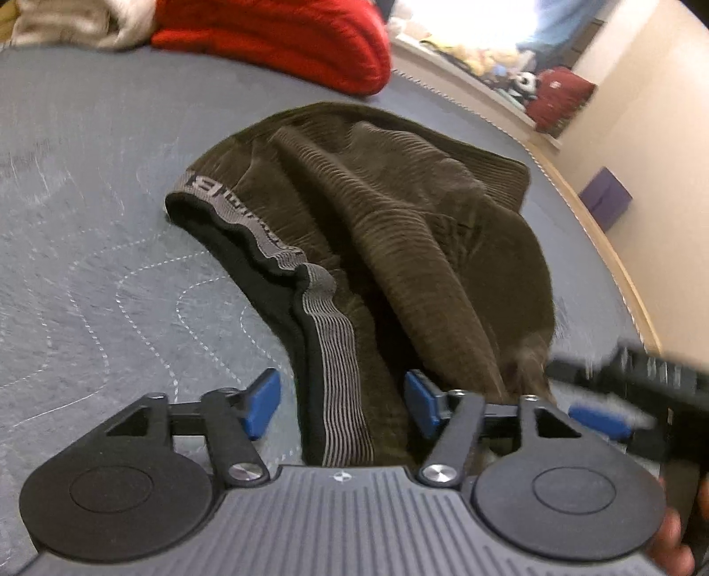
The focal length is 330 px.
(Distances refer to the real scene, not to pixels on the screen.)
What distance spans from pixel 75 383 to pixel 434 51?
152.6cm

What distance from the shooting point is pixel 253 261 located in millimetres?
269

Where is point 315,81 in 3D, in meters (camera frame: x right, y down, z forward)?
(-0.079, -0.492, 0.640)

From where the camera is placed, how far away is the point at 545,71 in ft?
3.732

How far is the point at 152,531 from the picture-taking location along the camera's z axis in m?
0.038

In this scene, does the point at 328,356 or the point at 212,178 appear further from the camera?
the point at 212,178

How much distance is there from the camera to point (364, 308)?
286 millimetres

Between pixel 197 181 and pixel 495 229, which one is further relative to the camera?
pixel 495 229

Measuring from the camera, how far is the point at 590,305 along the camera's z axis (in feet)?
1.945

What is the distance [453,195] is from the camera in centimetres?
32.6

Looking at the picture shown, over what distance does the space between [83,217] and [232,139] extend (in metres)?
0.194

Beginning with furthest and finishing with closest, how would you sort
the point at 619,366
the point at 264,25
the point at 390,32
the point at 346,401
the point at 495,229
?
the point at 390,32
the point at 264,25
the point at 495,229
the point at 346,401
the point at 619,366

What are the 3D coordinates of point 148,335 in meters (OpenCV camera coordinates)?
(-0.150, 0.029, 0.212)

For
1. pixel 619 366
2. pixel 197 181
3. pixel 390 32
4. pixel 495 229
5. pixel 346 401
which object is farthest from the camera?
pixel 390 32

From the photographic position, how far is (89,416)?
0.158 m

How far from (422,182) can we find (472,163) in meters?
0.149

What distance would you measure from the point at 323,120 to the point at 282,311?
0.271 metres

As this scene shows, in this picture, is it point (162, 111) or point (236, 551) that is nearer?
point (236, 551)

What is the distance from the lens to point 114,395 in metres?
0.175

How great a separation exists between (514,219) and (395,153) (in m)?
0.162

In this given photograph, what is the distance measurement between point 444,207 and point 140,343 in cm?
30.2

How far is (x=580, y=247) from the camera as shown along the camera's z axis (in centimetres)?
78.8

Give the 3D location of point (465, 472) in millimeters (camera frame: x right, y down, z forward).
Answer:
(25, 39, 62)
